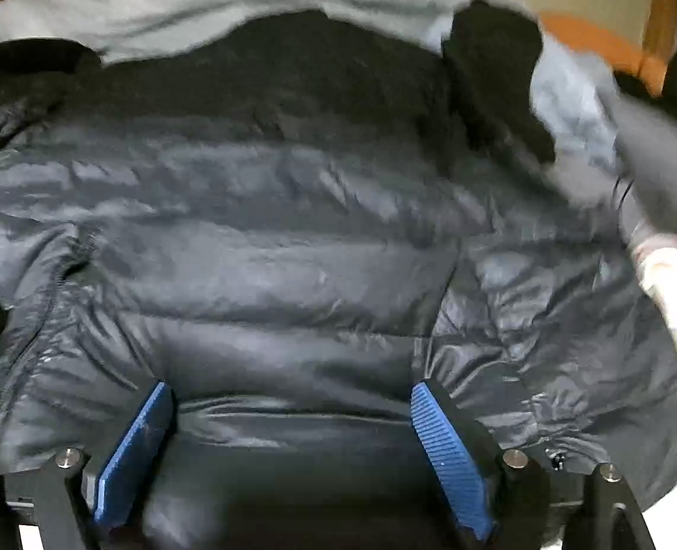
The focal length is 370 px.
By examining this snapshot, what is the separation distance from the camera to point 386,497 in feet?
0.303

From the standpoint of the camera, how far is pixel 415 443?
110mm

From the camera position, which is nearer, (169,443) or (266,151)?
(169,443)

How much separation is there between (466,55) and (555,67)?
7.38 inches

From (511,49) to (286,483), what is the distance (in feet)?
1.941

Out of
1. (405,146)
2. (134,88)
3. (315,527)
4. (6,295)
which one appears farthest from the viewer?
(134,88)

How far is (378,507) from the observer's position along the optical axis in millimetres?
89

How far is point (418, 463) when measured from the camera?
0.103m

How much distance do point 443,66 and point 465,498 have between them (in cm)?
42.7

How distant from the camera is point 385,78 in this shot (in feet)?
1.157

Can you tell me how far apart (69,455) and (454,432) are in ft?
0.309

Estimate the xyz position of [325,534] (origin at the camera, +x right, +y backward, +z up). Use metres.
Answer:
(-0.001, -0.080, -0.069)

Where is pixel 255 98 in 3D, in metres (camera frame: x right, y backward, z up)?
(-0.066, -0.278, 0.150)

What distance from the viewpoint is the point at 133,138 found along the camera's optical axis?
21.7 cm

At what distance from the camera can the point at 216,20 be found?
452 mm

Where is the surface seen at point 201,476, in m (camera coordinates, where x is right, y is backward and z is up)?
(-0.037, -0.087, -0.058)

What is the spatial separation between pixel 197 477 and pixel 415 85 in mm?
400

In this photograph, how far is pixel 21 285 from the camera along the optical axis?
12.3cm

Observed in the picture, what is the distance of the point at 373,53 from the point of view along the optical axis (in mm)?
365

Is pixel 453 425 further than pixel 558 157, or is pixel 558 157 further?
pixel 558 157

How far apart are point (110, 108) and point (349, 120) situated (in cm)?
22.1

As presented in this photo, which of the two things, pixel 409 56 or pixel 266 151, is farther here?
pixel 409 56

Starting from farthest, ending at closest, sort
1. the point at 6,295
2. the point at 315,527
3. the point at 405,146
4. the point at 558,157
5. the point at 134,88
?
the point at 558,157 > the point at 134,88 > the point at 405,146 > the point at 6,295 > the point at 315,527
